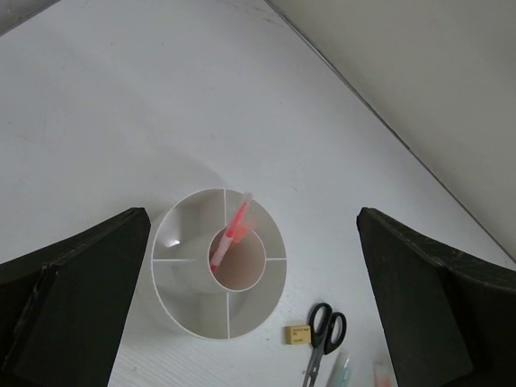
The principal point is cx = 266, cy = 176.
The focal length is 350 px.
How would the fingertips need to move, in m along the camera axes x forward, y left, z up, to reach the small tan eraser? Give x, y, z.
0.311, -0.046, -0.191
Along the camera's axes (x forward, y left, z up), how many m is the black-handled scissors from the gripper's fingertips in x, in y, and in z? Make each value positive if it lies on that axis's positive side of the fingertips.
0.338, -0.085, -0.218
